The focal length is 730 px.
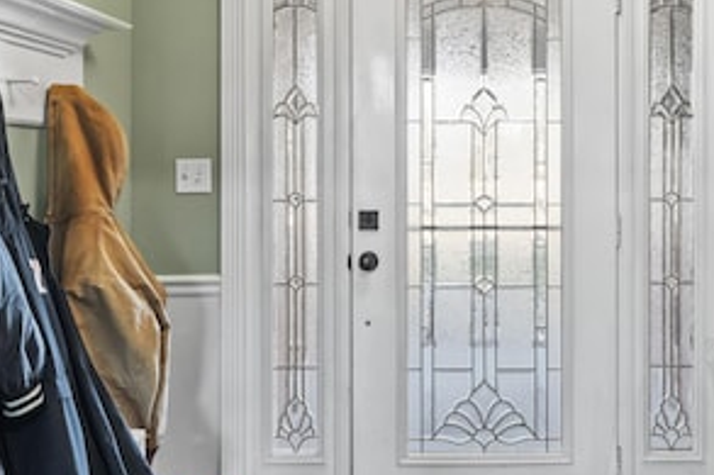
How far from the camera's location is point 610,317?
7.88 feet

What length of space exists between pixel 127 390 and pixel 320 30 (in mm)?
1251

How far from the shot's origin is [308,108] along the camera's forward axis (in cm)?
252

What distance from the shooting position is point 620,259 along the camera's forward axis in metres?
2.38

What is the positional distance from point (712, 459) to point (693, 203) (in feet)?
2.87

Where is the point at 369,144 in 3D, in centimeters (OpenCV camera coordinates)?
(5, -32, 248)

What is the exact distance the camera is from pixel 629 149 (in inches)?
91.4

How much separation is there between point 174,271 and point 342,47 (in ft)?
3.12

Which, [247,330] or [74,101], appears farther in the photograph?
[247,330]

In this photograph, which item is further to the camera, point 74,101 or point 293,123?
point 293,123

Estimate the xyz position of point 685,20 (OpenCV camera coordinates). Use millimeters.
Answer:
(1122, -741, 2274)

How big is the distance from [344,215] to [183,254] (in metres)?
0.57

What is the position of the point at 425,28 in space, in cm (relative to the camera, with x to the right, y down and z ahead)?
(24, -72, 242)

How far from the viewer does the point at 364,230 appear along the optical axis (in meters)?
2.51

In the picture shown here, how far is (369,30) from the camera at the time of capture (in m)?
2.44

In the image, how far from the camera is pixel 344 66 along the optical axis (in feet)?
8.07

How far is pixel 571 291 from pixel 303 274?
36.2 inches

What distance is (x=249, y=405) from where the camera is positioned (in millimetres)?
2629

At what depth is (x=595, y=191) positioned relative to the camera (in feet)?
7.76

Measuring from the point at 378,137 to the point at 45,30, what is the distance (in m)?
1.00
